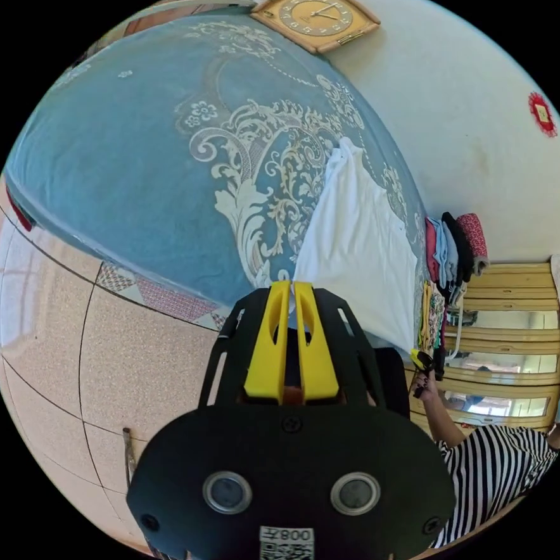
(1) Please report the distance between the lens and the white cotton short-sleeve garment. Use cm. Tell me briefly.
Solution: In this image, the depth of the white cotton short-sleeve garment is roughly 35.5 centimeters.
